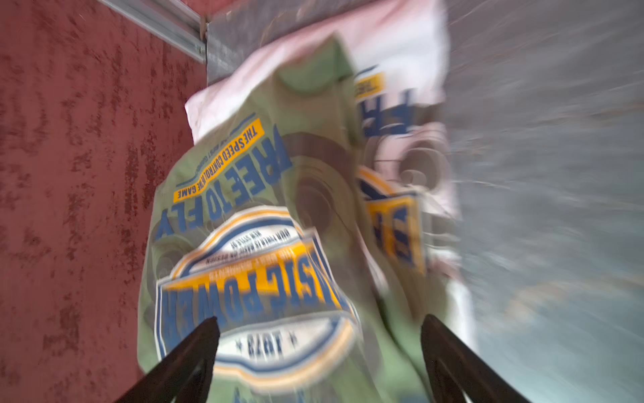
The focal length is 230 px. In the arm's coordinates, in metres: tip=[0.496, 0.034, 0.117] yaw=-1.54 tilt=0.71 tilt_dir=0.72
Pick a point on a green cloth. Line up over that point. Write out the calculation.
Green cloth: pixel (280, 158)
Going straight down, the gripper lands at: (378, 273)
Gap right in the image ≈ -0.043 m
Gap up in the image ≈ 0.079 m
Image right, in the arm's axes = (cos(yaw), sin(yaw)) = (cos(-1.54), sin(-1.54)) = (0.031, -1.000)
Image up, in the arm's axes = (-sin(yaw), cos(yaw)) = (1.000, 0.031)
Move = gap right * image right + gap up * image up = -0.043 * (0.031, -1.000) + 0.079 * (1.000, 0.031) = (0.078, 0.045) m
Goal = tip + move = (0.496, 0.034) + (0.078, 0.045) = (0.574, 0.079) m
Distance to move = sqrt(0.078^2 + 0.045^2) = 0.090 m
Lined up before the move (within 0.02 m)? 0.090 >= 0.02, so no
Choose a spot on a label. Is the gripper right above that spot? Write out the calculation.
Label: pixel (256, 277)
Going straight down, the gripper lands at: (378, 273)
Gap right in the image ≈ -0.082 m
Gap up in the image ≈ 0.000 m
Image right, in the arm's axes = (cos(yaw), sin(yaw)) = (cos(-1.54), sin(-1.54)) = (0.031, -1.000)
Image up, in the arm's axes = (-sin(yaw), cos(yaw)) = (1.000, 0.031)
Move = gap right * image right + gap up * image up = -0.082 * (0.031, -1.000) + 0.000 * (1.000, 0.031) = (-0.003, 0.082) m
Goal = tip + move = (0.496, 0.034) + (-0.003, 0.082) = (0.493, 0.116) m
Distance to move = sqrt((-0.003)^2 + 0.082^2) = 0.082 m
Lined up (within 0.02 m)? 0.082 >= 0.02, so no
